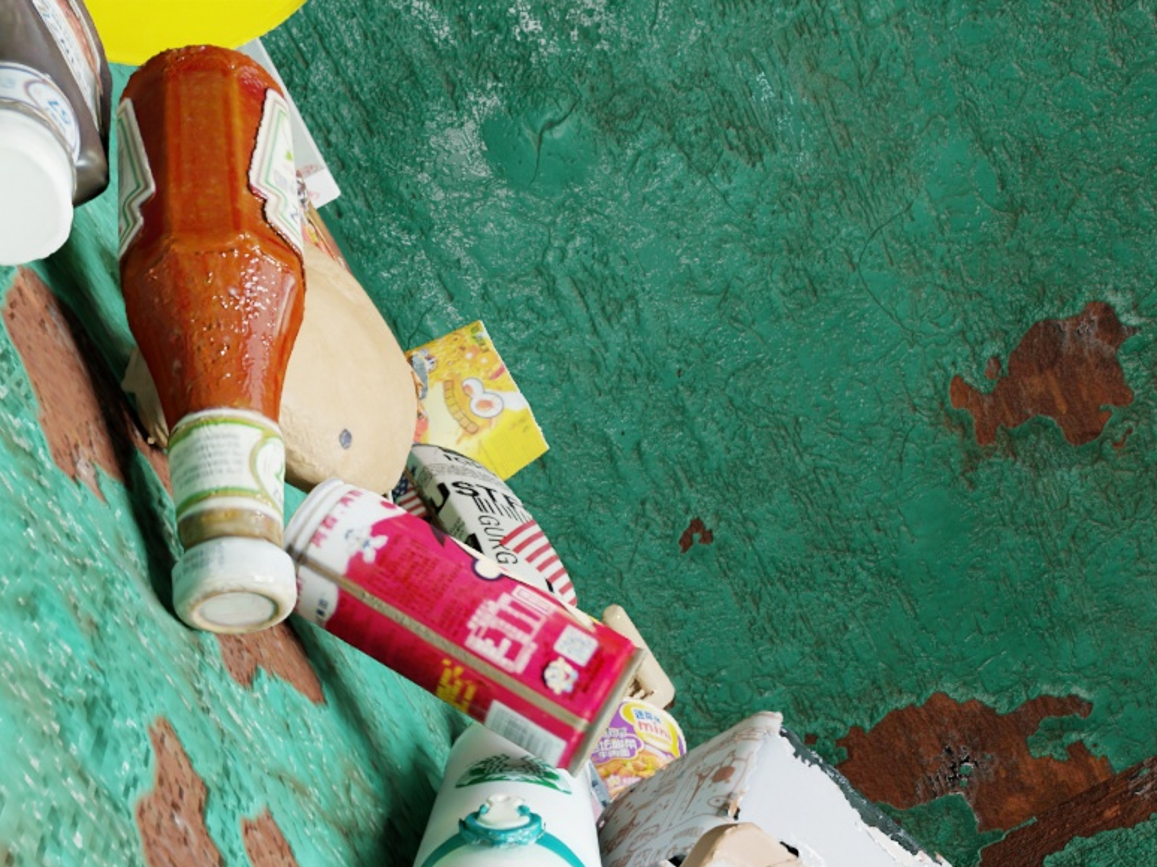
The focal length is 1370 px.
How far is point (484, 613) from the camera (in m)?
0.471
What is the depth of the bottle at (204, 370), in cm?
43.1
